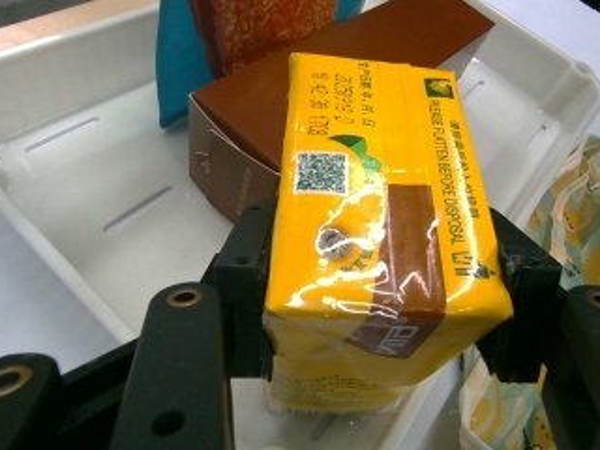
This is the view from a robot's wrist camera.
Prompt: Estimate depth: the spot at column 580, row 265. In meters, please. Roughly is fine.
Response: The spot at column 580, row 265 sits about 0.18 meters away.

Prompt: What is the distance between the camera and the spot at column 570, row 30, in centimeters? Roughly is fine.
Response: I'd estimate 38 centimeters.

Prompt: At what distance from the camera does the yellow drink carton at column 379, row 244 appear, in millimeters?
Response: 74 millimeters.

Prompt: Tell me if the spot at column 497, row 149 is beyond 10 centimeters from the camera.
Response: Yes

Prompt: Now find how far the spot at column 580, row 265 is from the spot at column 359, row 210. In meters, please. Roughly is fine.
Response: 0.15 meters

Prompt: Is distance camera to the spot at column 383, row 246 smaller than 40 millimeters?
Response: No

